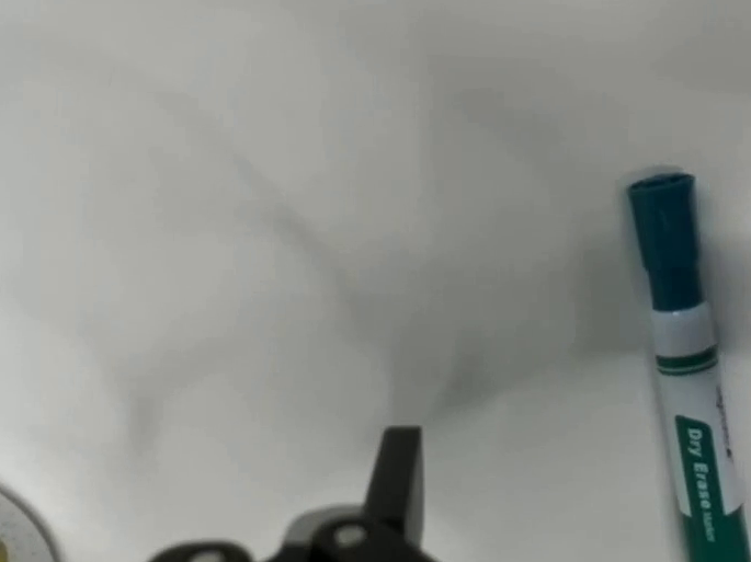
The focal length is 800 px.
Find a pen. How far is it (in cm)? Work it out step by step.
Position in the image: (695, 439)
Opposite edges: (655, 397), (720, 387)
Apparent size = sqrt((720 - 655)^2 + (397 - 387)^2) = 66 px
Physical size ≈ 1.9 cm
Depth = focal length * physical size / apparent size = 800 * 1.9 / 66 = 23.0 cm
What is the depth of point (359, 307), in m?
0.25
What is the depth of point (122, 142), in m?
0.24
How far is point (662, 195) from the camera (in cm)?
21.3
